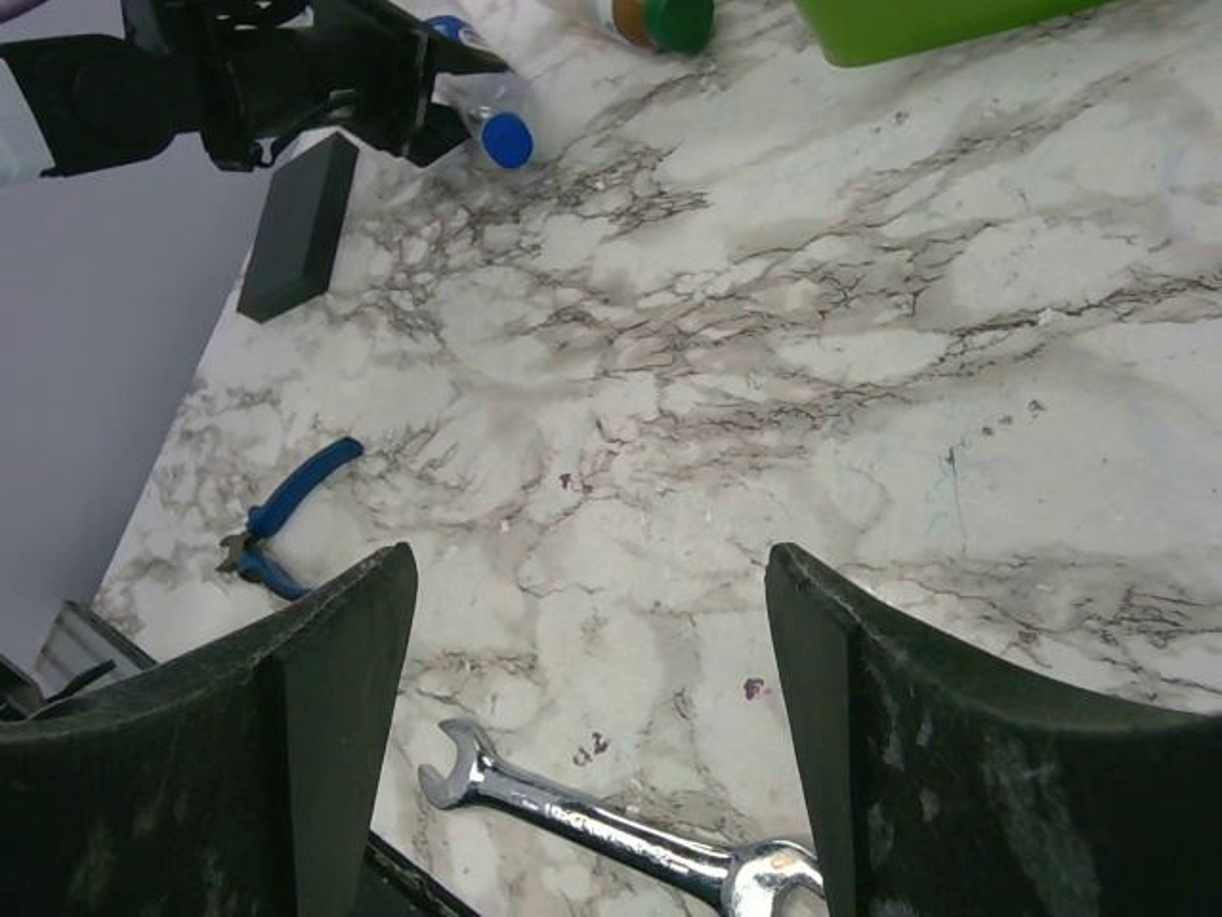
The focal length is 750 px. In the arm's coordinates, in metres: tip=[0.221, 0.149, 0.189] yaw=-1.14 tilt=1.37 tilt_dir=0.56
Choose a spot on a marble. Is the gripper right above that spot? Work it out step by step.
Marble: pixel (884, 316)
Where the gripper would land: (867, 685)
Offset right in the picture ≈ 0.034 m
Offset up in the picture ≈ 0.154 m
Picture right, in the arm's axes = (cos(yaw), sin(yaw)) = (cos(-1.14), sin(-1.14)) = (0.418, -0.909)
Picture up, in the arm's axes = (-sin(yaw), cos(yaw)) = (0.909, 0.418)
Move = offset right · picture right + offset up · picture up = 0.034 · (0.418, -0.909) + 0.154 · (0.909, 0.418) = (0.154, 0.033) m
New position = tip + move = (0.221, 0.149) + (0.154, 0.033) = (0.375, 0.182) m
Length of the move = √(0.154² + 0.033²) = 0.157 m
Lined up (within 0.02 m)? 0.157 ≥ 0.02, so no
